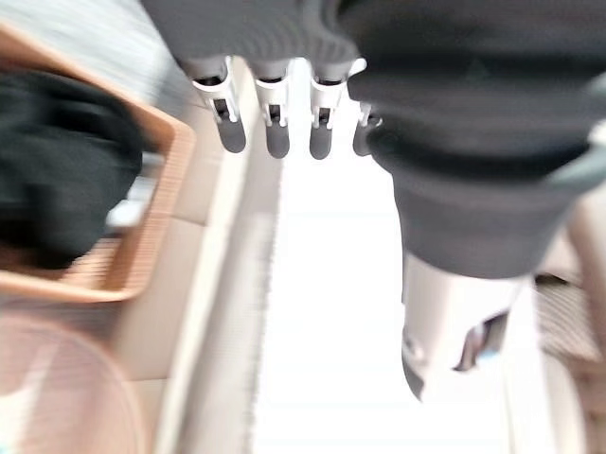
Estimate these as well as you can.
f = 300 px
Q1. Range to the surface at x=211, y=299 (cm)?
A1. approx. 42.0 cm

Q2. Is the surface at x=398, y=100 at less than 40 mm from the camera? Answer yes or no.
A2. no

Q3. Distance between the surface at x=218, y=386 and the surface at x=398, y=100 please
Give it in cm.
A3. approx. 38.2 cm

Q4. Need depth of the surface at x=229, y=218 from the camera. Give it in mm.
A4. approx. 466 mm

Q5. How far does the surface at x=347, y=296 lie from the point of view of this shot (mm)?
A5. approx. 399 mm

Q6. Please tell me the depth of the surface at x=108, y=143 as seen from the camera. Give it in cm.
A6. approx. 41.5 cm

